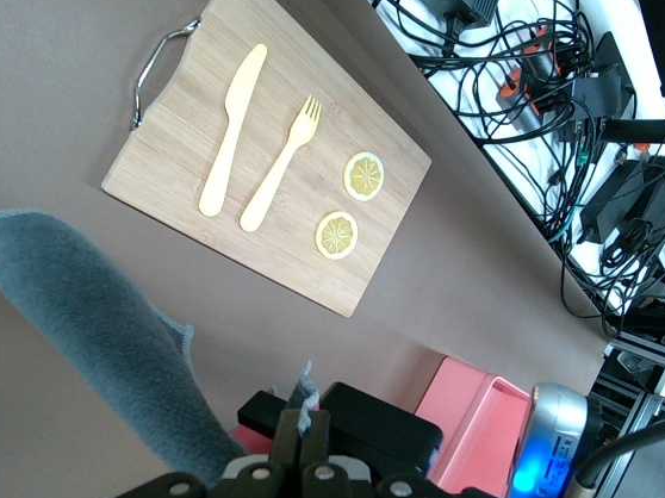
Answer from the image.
Estimate depth: the point at x=384, y=447.

Approx. 20 centimeters

How far is the point at x=281, y=496 located from the point at x=411, y=268?

Approx. 58 centimeters

How far is the point at x=549, y=184 from where the picture was taken?

Approx. 83 centimeters

Taking depth into account, what's the distance between the point at x=549, y=184 and the point at x=261, y=388?

Approx. 62 centimeters

Tell which is farther away: the point at x=261, y=388 or the point at x=198, y=54.

The point at x=261, y=388

